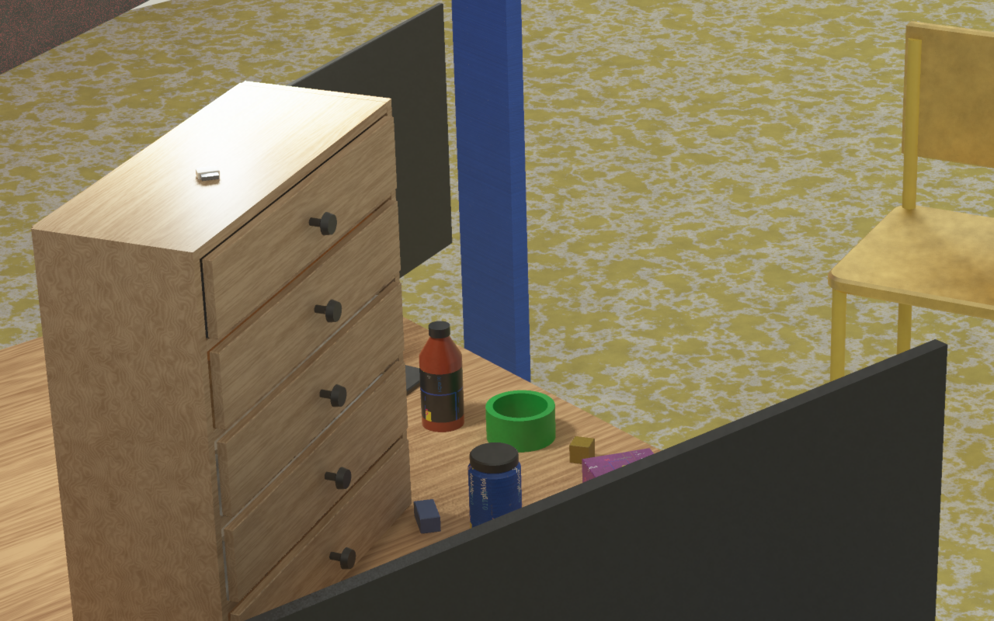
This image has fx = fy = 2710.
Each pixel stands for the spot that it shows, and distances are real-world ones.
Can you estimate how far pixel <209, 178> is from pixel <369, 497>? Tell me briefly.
About 0.53 metres apart.
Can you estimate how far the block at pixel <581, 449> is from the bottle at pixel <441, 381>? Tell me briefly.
About 0.22 metres apart.
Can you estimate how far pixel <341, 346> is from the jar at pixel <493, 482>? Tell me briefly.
About 0.29 metres apart.
